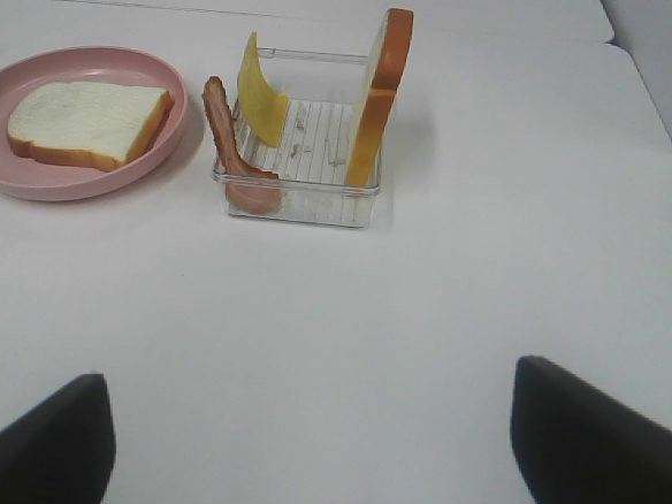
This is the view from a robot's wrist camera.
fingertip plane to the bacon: 34.9 centimetres.
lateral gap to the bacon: Left by 2.9 centimetres.
